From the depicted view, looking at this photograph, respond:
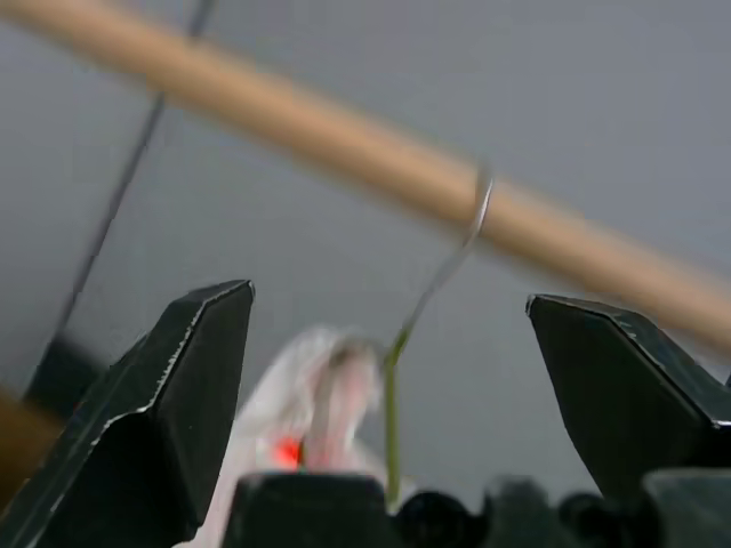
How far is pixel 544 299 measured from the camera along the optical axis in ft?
0.33

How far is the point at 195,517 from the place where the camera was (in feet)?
0.23

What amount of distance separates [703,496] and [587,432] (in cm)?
3.1

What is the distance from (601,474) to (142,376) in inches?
3.04

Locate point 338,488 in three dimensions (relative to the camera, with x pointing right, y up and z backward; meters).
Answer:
(-0.003, -0.025, -0.053)

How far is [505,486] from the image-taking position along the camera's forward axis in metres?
0.06

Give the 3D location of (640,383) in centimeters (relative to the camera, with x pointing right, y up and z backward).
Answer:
(4.3, -1.7, -6.8)

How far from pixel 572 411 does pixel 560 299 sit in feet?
0.07

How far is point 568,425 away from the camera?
0.296ft

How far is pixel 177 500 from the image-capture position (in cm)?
6.6

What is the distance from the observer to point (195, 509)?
69 mm

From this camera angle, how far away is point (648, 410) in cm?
6.7

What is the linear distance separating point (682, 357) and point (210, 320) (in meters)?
0.08

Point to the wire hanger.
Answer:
(440, 281)

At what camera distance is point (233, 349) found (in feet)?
0.30
